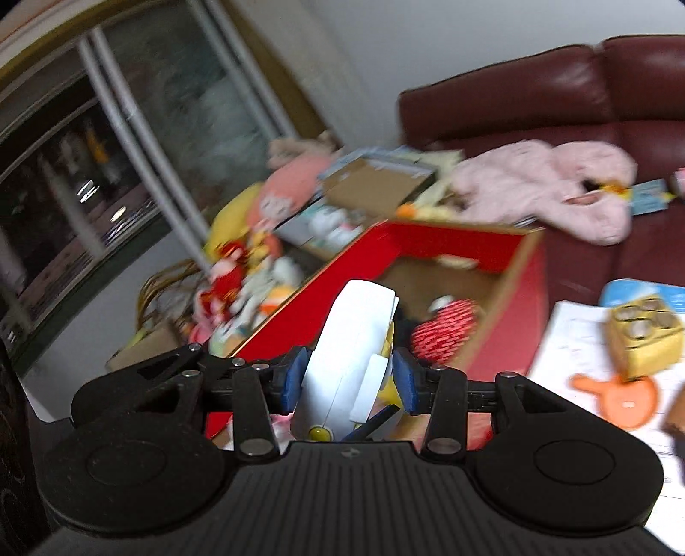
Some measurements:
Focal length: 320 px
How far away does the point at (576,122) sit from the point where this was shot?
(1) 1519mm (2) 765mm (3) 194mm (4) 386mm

(2)

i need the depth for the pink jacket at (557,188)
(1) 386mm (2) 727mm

(2)

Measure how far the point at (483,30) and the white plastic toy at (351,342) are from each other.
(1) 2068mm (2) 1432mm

(2)

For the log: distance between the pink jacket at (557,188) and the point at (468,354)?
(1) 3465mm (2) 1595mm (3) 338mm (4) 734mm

(4)

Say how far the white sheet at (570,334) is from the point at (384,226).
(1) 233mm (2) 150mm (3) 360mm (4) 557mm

(3)

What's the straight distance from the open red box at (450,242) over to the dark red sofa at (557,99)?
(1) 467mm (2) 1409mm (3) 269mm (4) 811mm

(4)

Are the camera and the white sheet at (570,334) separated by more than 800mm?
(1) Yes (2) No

(2)

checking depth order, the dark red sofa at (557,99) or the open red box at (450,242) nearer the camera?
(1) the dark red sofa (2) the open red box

(2)

